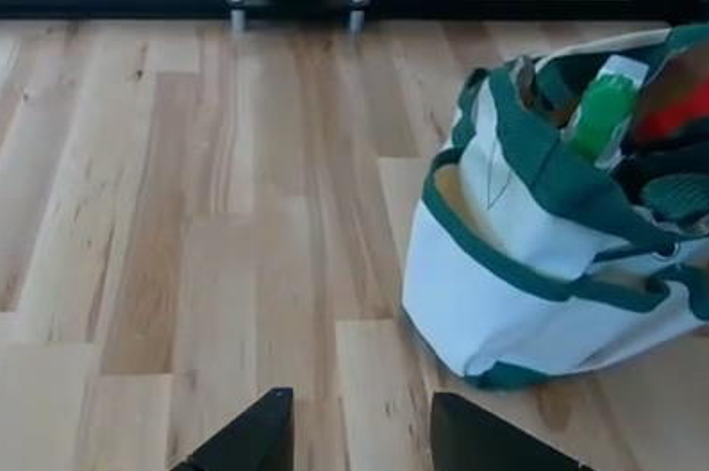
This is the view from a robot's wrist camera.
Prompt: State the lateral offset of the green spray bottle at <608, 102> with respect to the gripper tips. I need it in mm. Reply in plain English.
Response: The side-to-side move that centers the gripper on the green spray bottle at <608, 102> is 90 millimeters right.

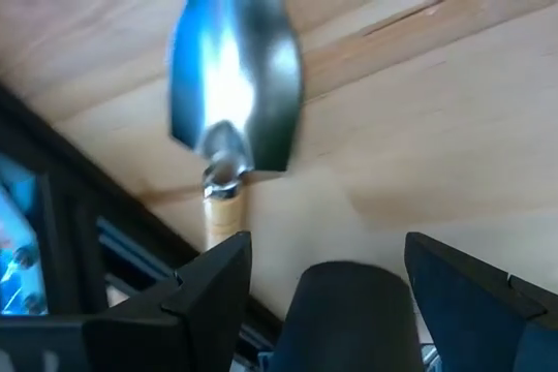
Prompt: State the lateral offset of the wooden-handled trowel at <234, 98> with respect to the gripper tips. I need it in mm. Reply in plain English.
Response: The side-to-side move that centers the gripper on the wooden-handled trowel at <234, 98> is 30 millimeters left.

